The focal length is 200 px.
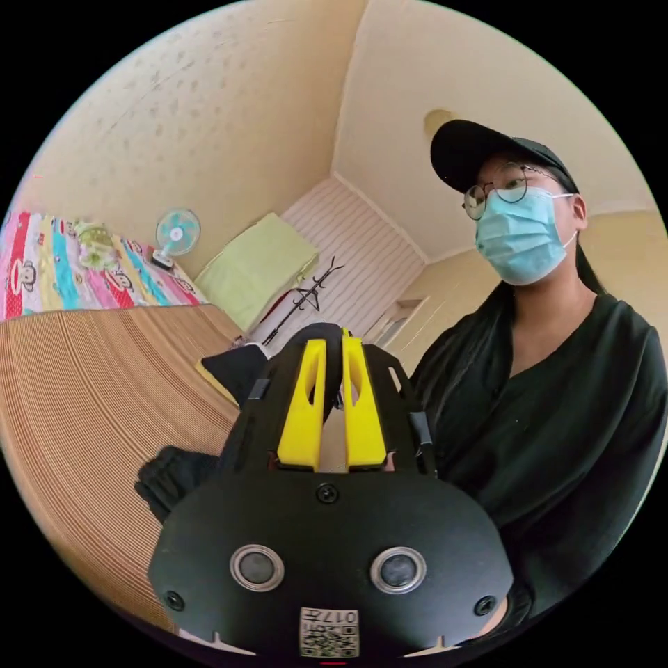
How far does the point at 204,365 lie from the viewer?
844 mm

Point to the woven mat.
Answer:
(90,396)
